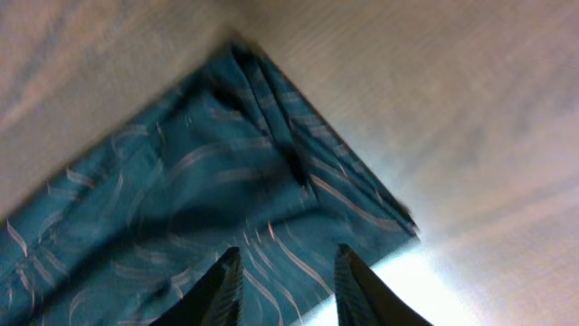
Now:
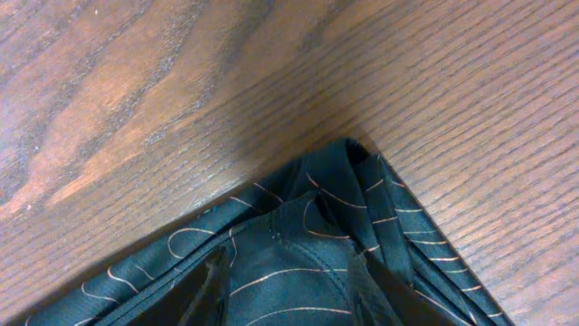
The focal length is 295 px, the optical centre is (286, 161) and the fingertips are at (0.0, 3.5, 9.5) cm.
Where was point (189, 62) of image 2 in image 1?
out of view
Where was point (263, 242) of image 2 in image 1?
[182, 129]
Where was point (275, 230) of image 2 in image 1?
[189, 119]
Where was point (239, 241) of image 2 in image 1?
[165, 132]
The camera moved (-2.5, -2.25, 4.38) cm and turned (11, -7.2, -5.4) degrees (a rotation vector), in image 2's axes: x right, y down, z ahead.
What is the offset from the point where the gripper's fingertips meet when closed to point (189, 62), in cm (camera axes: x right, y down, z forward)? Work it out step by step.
In image 1: out of view, so can't triangulate
Depth by eye ≈ 12.4 cm
Right of the camera = (x - centre x) * depth / focal length = (189 - 286) * 12.4 / 295 = -4.1 cm
Down from the camera = (y - centre y) * depth / focal length = (62 - 161) * 12.4 / 295 = -4.2 cm
From the fingertips = (right, down, depth) - fingertips = (-4.1, -4.2, 12.4) - (0.0, 3.5, 9.5) = (-4.1, -7.7, 2.9) cm
If I closed now, would that point be between the fingertips? no
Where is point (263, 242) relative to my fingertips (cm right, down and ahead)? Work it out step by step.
In image 1: (182, 129)
Lens distortion: small
With the camera's turn undone = (182, 129) rotated by (-11, 7.2, 5.4) degrees = (223, 178)
Parallax in y = 178 - 242 = -64 px
Pixels from centre = 178 - 161 = 17 px
Depth = (focal length * move down - pixels from centre * move ahead) / parallax = (295 * (-2.25) - 17 * 4.38) / (-64) = (-663.75 - 74.46) / (-64) = -738.21 / (-64) = 11.5 cm
Right of the camera = (x - centre x) * depth / focal length = (263 - 286) * 11.5 / 295 = -0.9 cm
Down from the camera = (y - centre y) * depth / focal length = (242 - 161) * 11.5 / 295 = 3.2 cm
From the fingertips = (right, down, depth) - fingertips = (-0.9, 3.2, 11.5) - (0.0, 3.5, 9.5) = (-0.9, -0.3, 2.0) cm
If I closed now, would that point be between the fingertips? no
